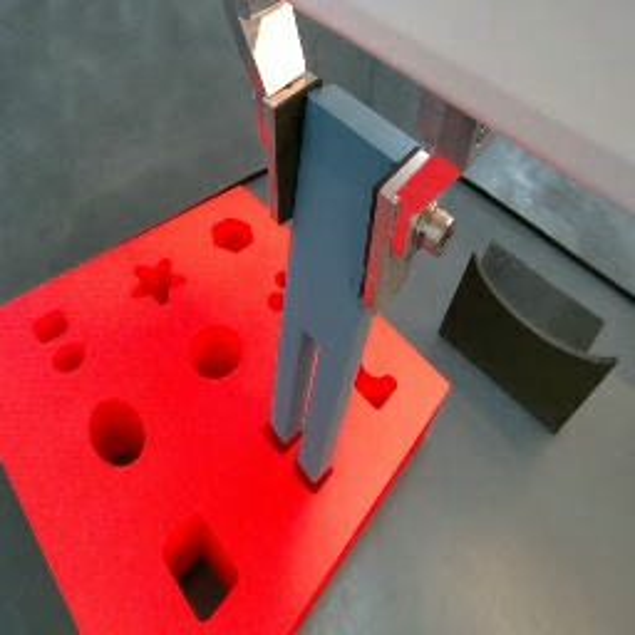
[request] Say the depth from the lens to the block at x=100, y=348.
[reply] Roughly 24.2 centimeters
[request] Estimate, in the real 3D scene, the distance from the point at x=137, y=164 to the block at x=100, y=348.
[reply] Roughly 17.8 centimeters
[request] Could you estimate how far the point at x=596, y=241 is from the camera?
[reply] Roughly 47.3 centimeters
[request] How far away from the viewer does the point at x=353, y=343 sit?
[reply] Roughly 15.2 centimeters
